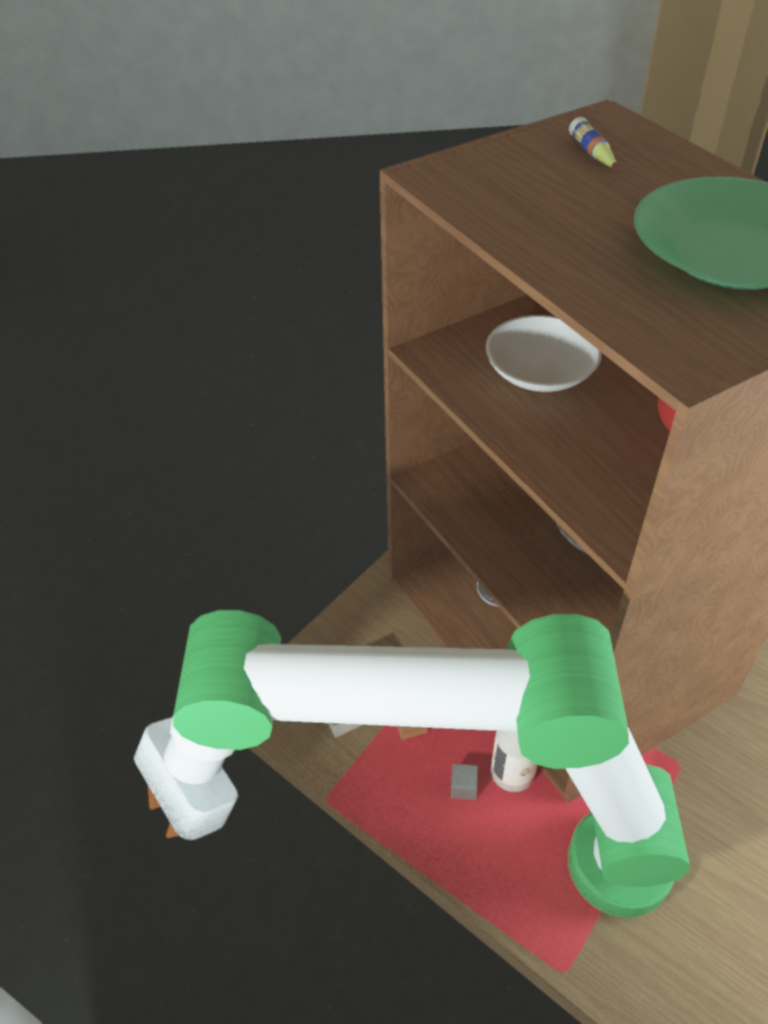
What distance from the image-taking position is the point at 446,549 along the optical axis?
1238 mm

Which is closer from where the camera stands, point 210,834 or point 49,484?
point 210,834

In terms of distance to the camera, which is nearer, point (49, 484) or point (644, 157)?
point (644, 157)

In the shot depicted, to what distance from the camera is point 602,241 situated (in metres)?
0.709

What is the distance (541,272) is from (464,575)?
592 millimetres

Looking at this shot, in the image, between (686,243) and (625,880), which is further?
(625,880)

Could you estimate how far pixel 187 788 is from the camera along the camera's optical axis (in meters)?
0.803

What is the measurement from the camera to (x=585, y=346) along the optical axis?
0.897 meters

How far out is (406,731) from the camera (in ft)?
3.423

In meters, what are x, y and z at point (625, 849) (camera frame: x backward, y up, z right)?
(-0.826, -0.310, 0.222)

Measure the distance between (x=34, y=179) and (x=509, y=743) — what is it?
3.238 m

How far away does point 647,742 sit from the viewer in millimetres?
1012

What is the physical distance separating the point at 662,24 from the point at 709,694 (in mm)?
2666

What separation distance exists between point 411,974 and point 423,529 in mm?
822

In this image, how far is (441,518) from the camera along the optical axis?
3.358 feet

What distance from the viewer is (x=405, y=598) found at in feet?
3.924

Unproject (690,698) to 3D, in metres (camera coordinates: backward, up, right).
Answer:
(-0.991, -0.206, 0.338)
